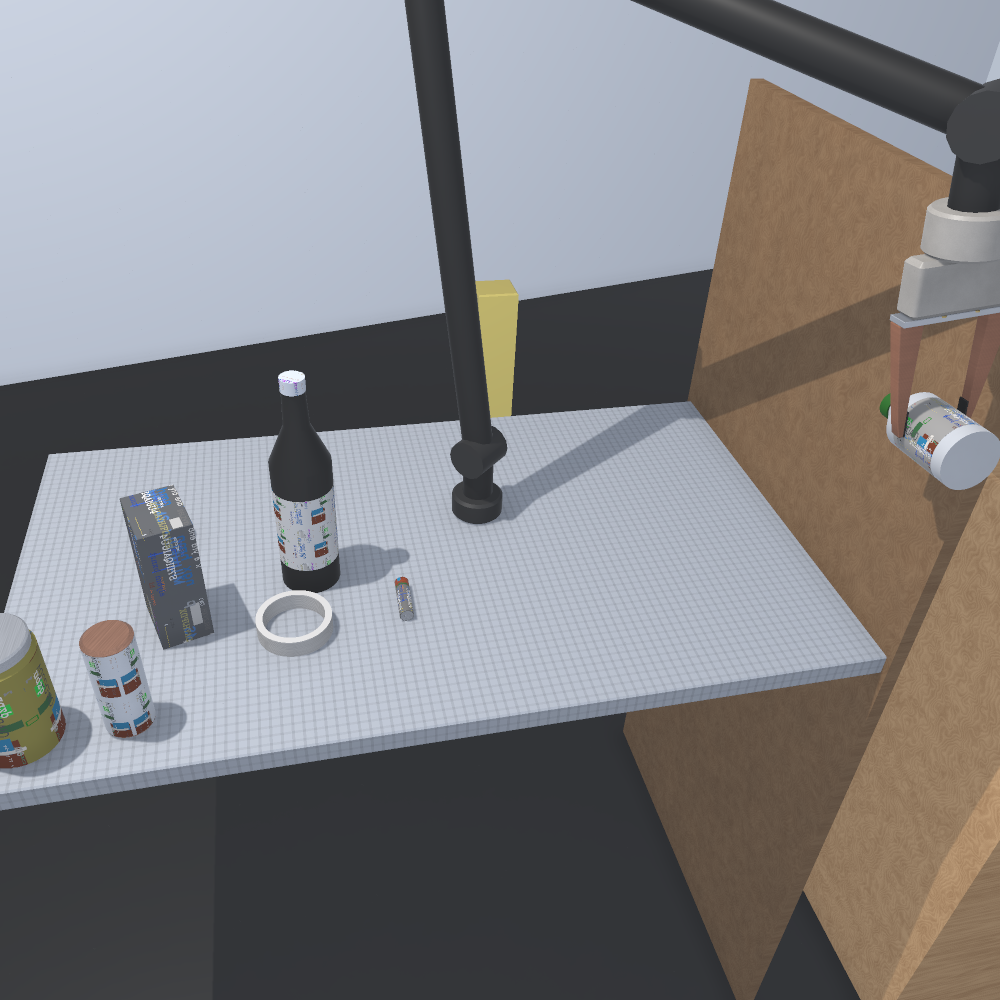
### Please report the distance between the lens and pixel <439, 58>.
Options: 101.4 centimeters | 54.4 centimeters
101.4 centimeters

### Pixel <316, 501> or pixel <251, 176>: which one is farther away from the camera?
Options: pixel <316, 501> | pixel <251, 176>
pixel <251, 176>

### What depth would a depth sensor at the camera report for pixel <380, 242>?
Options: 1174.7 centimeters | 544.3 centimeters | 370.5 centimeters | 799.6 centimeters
370.5 centimeters

